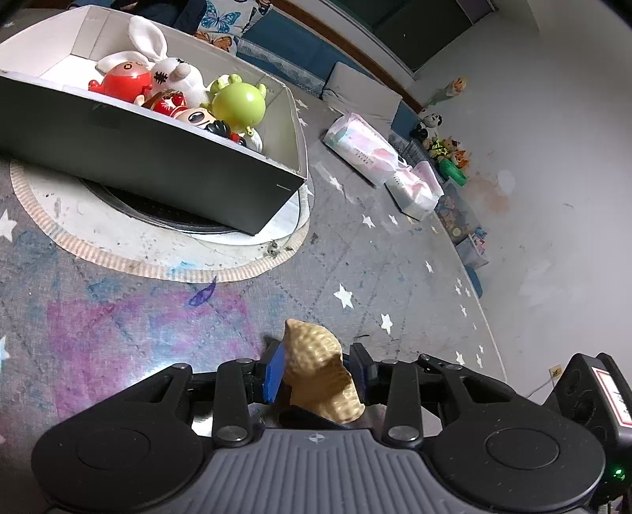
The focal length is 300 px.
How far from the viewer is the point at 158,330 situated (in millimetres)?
147

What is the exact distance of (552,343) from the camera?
4.826ft

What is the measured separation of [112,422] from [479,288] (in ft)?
7.244

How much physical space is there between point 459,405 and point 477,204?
7.600ft

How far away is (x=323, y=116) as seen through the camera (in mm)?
520

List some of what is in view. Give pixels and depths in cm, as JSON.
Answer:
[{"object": "green toy", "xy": [237, 103], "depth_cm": 21.1}, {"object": "tan peanut toy", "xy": [322, 376], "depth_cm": 15.6}, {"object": "white rabbit", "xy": [170, 67], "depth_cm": 19.9}, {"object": "grey box", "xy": [158, 158], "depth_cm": 15.4}, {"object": "red toy", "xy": [126, 77], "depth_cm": 15.5}, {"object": "white mat", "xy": [119, 241], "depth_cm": 15.4}]

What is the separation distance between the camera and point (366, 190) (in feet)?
1.458

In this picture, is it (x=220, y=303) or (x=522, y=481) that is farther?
(x=220, y=303)

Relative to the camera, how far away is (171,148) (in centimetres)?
15.0

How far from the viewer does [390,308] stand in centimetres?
31.5

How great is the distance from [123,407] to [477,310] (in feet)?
1.999

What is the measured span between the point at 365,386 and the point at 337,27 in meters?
2.651

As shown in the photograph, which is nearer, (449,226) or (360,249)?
(360,249)

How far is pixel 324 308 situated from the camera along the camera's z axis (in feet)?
0.810

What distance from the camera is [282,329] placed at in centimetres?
20.6

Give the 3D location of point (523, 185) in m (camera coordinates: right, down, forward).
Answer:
(1.511, -0.684, 1.690)

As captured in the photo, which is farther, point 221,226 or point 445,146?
point 445,146

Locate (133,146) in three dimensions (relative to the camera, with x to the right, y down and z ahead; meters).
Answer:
(-0.112, -0.080, 0.140)
